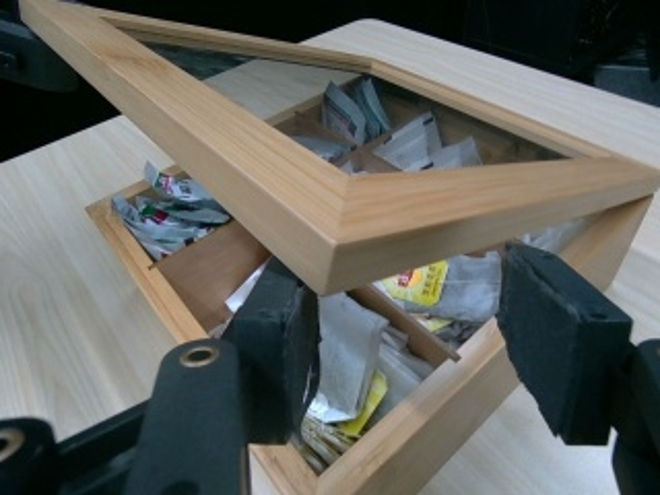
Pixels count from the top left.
How far does the camera sit from the point at <595, 277>?
=> Approx. 9.0 inches
How far does the camera sit from the point at <625, 180>?
=> Approx. 7.1 inches
How far does the camera sit from the point at <168, 289>?
=> Approx. 8.7 inches
How far does the camera sit from the point at <112, 306>?
=> Approx. 12.7 inches
How far does the camera sit from the point at <526, 306>?
=> Approx. 3.1 inches
How far does the camera sit from the point at <159, 427>?
=> Approx. 2.1 inches
How much distance lies between the point at <159, 427> and the point at <285, 178>, point to point?
=> Approx. 2.0 inches
